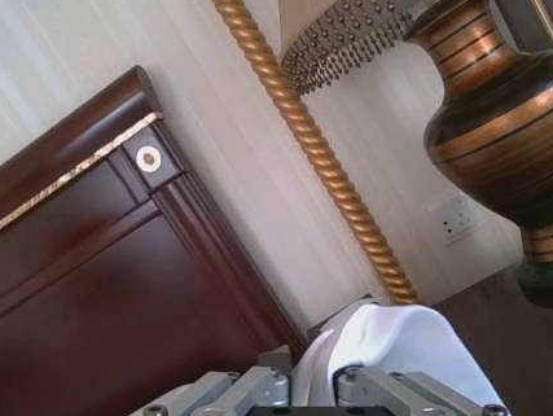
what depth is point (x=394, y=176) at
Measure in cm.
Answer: 92.0 cm
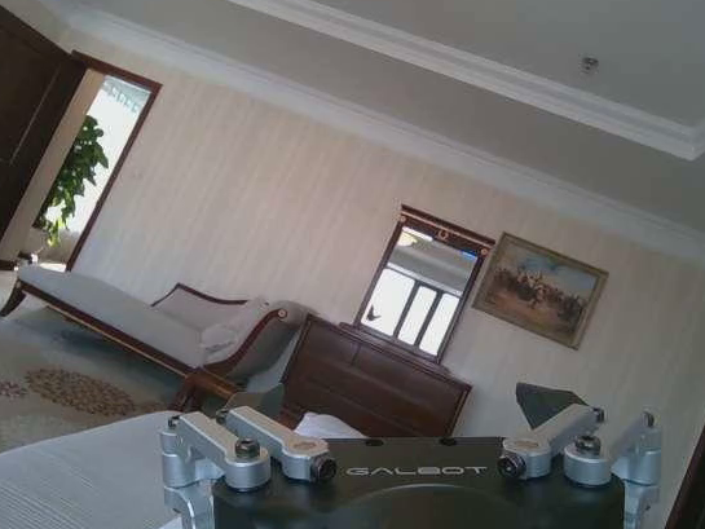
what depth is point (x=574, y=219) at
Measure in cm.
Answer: 368.1 cm
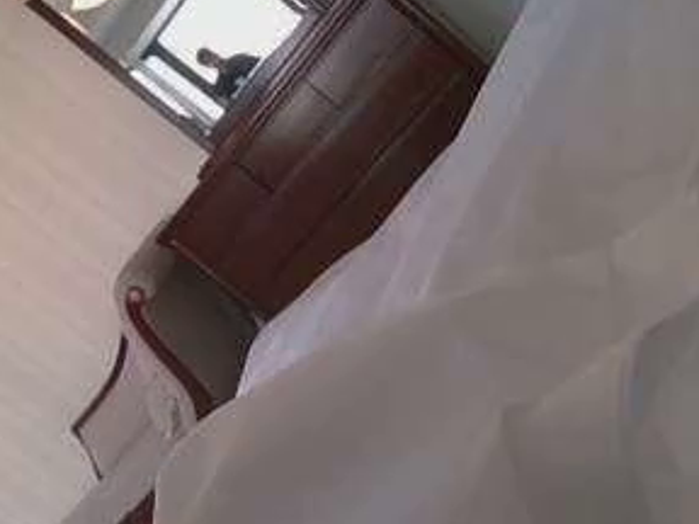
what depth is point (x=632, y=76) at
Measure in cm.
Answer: 57.4 cm
